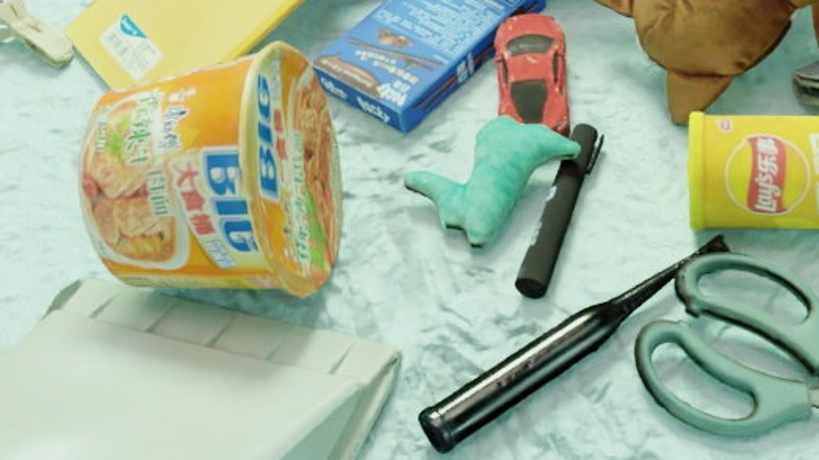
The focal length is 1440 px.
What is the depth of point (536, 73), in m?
0.942
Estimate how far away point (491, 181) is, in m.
0.881
